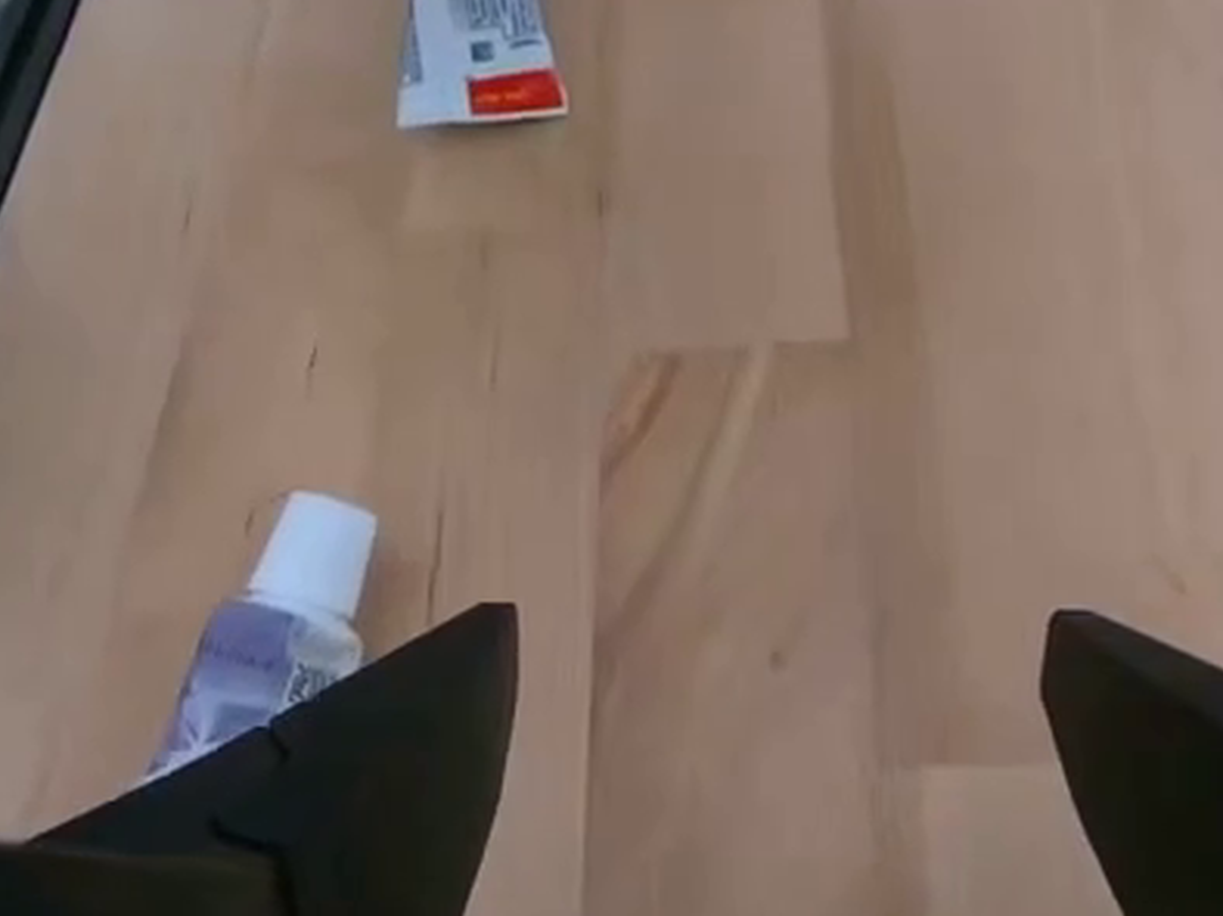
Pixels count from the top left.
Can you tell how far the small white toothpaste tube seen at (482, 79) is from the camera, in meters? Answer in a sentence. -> The z-distance from the camera to the small white toothpaste tube seen at (482, 79) is 0.22 meters.
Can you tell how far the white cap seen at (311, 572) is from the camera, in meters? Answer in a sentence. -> The z-distance from the camera to the white cap seen at (311, 572) is 0.16 meters.
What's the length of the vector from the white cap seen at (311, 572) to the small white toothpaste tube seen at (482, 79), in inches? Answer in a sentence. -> Taking depth into account, the white cap seen at (311, 572) and the small white toothpaste tube seen at (482, 79) are 5 inches apart.
